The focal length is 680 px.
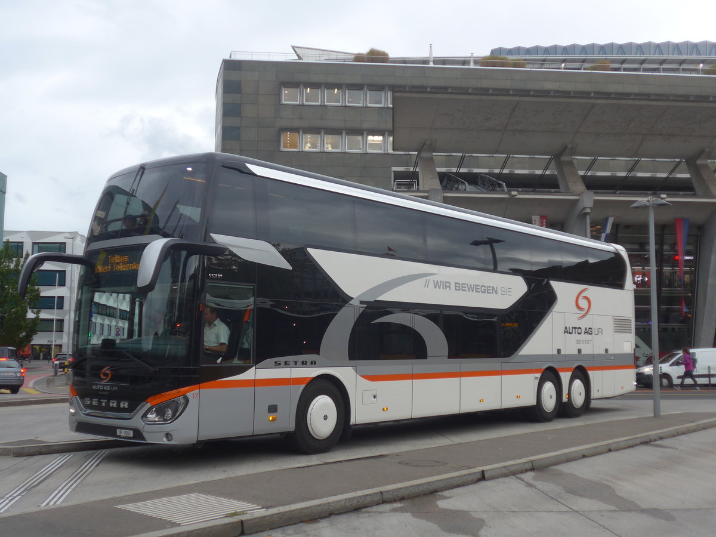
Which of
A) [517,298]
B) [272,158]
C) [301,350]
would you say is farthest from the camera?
[272,158]

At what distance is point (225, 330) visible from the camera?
30.7 ft

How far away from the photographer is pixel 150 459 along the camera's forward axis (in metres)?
10.2

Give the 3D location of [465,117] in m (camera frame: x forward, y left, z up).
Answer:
(35.50, -5.58, 7.85)

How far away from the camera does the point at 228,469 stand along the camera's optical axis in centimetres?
938

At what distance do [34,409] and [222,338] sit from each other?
12695 millimetres

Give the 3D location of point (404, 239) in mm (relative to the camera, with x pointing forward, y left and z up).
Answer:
(12438, -844, 528)

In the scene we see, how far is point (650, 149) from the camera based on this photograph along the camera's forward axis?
38.3 m

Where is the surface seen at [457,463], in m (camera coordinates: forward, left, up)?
(9.25, -1.36, -2.65)

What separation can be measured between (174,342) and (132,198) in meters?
2.37

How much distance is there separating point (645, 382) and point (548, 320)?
60.3 ft

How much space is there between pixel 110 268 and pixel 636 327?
138 feet

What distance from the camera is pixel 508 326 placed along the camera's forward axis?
14812 millimetres

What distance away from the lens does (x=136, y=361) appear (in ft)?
29.7

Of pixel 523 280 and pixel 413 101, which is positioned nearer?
pixel 523 280

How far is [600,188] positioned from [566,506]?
136 ft

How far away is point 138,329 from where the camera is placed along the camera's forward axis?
9.12 meters

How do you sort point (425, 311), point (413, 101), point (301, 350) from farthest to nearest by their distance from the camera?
point (413, 101) > point (425, 311) > point (301, 350)

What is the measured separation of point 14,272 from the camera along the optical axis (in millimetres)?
55188

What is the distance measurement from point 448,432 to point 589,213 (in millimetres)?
25814

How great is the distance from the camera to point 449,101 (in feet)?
113

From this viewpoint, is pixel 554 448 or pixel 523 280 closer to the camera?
pixel 554 448

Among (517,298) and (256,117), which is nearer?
(517,298)
